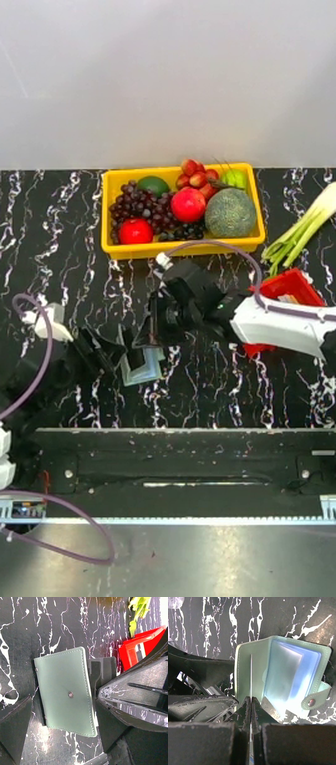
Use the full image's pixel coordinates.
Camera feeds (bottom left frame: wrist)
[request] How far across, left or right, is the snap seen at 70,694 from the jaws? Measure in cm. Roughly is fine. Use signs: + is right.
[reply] +1
